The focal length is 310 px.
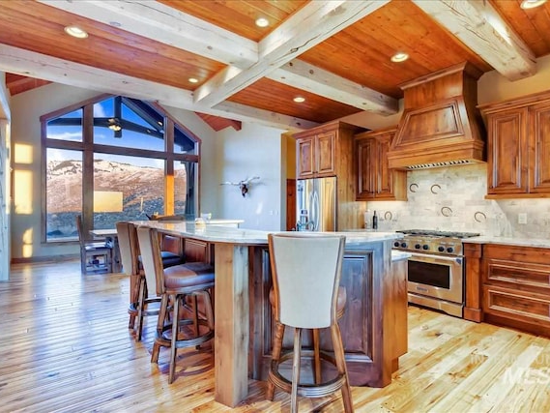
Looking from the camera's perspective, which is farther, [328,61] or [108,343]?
[328,61]

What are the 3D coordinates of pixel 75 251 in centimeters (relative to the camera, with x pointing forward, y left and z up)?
(742, 470, -107)

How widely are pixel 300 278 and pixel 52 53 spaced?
3.52 m

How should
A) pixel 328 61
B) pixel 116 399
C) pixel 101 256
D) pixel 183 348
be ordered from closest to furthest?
pixel 116 399
pixel 183 348
pixel 328 61
pixel 101 256

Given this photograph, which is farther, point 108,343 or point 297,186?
point 297,186

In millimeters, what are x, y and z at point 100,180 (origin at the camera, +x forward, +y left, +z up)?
(7777, 4335, 647)

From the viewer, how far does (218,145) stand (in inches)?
367

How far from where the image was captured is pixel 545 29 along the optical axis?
2.74 meters

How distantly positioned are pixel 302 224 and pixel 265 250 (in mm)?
2826

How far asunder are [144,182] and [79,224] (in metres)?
2.67

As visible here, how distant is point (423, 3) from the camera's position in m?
2.09

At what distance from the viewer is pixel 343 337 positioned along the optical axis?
2121 millimetres

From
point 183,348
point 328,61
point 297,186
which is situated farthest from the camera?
point 297,186

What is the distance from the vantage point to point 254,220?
7.67 m

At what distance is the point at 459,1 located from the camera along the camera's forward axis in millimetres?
2082

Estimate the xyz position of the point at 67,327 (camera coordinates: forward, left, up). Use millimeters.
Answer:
(3123, 2064, -1201)

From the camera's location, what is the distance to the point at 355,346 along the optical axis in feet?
6.91

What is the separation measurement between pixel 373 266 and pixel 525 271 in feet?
6.41

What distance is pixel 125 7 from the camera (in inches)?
88.8

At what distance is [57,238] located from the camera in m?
7.28

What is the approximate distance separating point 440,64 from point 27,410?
180 inches

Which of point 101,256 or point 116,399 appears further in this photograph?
point 101,256

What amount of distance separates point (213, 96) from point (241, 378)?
3.27 meters
